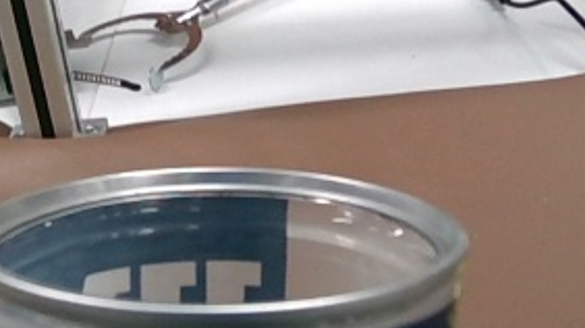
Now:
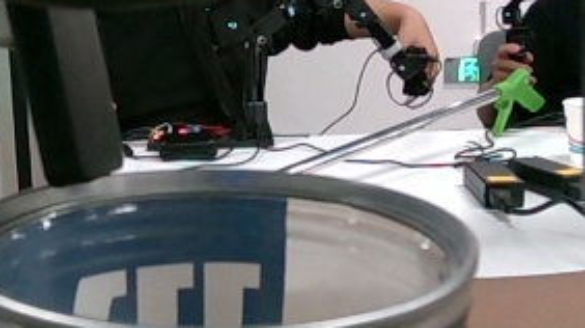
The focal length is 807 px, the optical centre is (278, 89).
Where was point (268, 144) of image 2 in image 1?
out of view
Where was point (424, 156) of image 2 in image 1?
out of view
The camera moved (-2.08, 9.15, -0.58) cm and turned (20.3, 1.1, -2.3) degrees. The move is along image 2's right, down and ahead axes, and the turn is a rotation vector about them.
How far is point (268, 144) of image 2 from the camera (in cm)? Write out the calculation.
Match in image 1: out of view, so can't triangulate
Estimated depth ≈ 123.7 cm
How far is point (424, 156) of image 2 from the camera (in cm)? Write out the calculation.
Match in image 1: out of view, so can't triangulate
Estimated depth ≈ 114.1 cm
